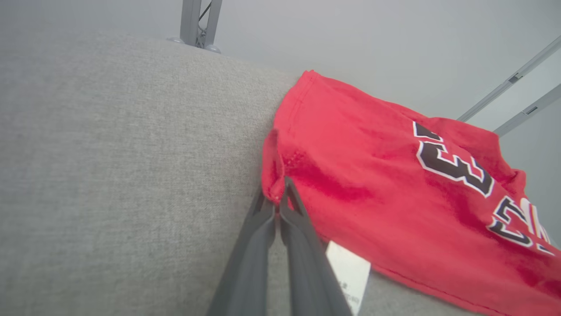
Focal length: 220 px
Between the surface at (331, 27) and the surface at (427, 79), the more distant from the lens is the surface at (427, 79).
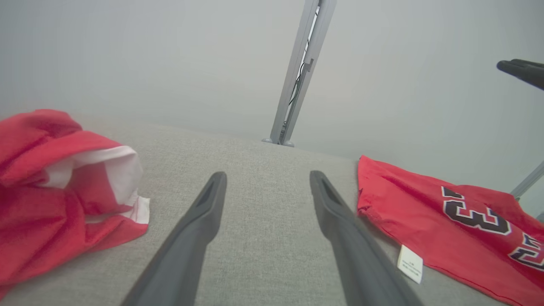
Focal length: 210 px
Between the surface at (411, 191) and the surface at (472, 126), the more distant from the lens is the surface at (472, 126).
